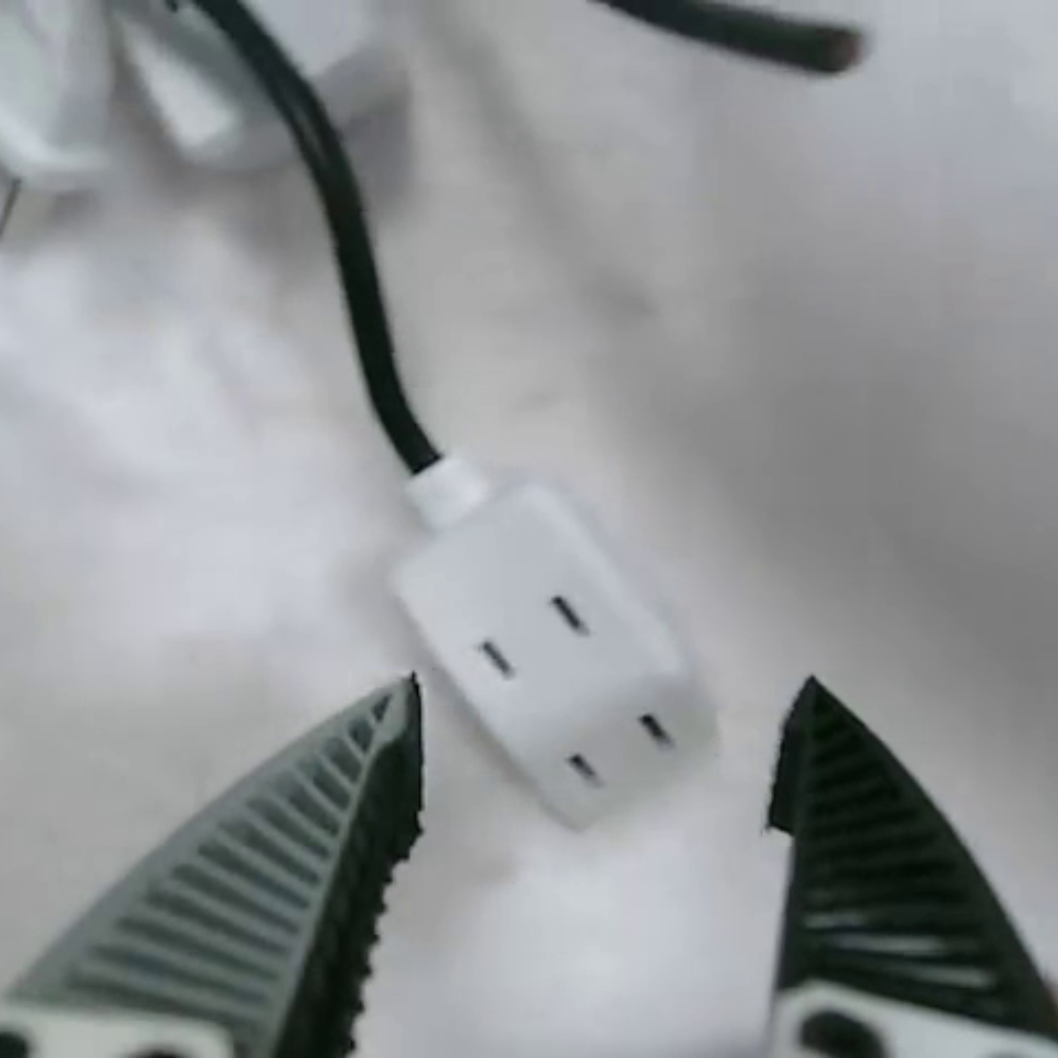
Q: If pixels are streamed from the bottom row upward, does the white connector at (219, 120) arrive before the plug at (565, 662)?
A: No
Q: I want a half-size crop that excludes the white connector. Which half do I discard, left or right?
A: Left
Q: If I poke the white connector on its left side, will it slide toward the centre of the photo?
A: Yes
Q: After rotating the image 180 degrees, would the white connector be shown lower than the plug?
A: Yes
